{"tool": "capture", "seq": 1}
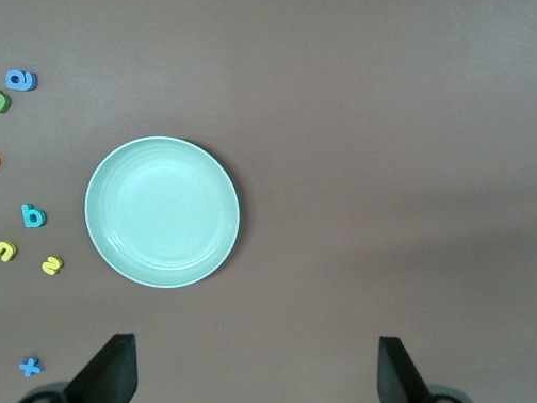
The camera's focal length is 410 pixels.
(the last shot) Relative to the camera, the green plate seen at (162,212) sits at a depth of 555 millimetres.
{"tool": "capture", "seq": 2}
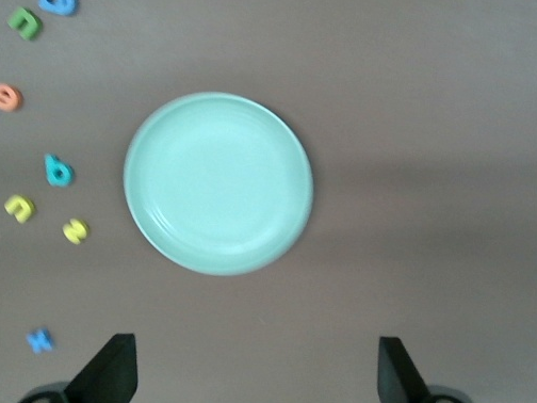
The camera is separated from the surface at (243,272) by 498 millimetres.
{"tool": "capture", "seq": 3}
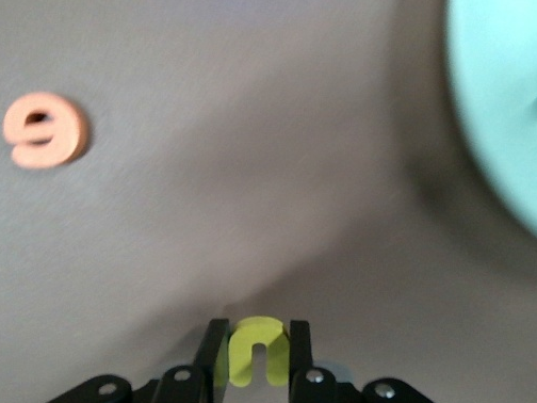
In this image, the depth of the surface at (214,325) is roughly 153 millimetres.
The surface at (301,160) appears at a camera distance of 168 millimetres.
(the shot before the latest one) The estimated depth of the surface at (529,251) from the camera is 478 millimetres.
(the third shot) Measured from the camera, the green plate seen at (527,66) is 164 millimetres away.
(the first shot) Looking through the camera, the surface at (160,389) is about 612 millimetres away.
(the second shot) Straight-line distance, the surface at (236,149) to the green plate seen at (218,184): 44 millimetres.
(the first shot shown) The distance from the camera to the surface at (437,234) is 546 millimetres.
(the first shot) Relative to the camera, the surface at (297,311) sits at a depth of 577 millimetres.
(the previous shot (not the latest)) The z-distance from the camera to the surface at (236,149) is 453 millimetres.
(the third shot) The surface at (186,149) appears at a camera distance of 164 millimetres.
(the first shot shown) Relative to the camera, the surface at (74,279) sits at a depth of 585 millimetres.
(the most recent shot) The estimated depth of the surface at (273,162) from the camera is 167 millimetres.
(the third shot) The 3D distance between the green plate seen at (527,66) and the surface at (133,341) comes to 199 millimetres.
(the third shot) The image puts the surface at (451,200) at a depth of 174 millimetres.
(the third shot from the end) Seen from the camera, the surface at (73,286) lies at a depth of 587 millimetres.
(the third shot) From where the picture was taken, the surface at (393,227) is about 174 millimetres away.
